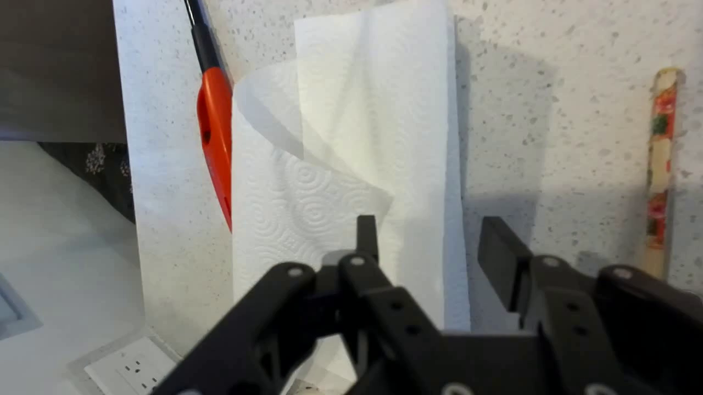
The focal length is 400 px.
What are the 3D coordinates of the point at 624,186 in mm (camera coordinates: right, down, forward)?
(125, -6, 187)

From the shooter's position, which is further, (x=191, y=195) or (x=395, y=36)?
(x=191, y=195)

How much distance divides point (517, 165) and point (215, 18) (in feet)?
0.855

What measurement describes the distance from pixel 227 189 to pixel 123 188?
63.8 cm

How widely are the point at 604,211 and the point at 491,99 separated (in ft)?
0.257

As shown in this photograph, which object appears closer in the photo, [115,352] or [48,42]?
[48,42]

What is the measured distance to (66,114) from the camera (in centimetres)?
54.1

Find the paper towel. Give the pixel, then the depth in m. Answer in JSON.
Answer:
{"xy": [408, 99], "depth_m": 0.215}

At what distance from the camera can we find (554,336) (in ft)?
0.283

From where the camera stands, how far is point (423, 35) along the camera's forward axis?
7.88 inches

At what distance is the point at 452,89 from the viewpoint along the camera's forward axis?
20.8cm

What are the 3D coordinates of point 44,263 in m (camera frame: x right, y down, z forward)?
(-0.539, 0.112, 0.701)

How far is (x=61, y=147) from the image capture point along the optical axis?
3.364 feet

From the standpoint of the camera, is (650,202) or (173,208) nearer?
(650,202)

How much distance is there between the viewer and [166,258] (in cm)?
48.7

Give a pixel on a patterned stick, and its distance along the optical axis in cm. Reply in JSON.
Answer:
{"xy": [663, 158], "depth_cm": 17.0}

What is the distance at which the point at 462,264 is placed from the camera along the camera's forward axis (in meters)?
0.242

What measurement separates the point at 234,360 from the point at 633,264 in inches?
7.55

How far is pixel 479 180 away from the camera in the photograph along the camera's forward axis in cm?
22.8
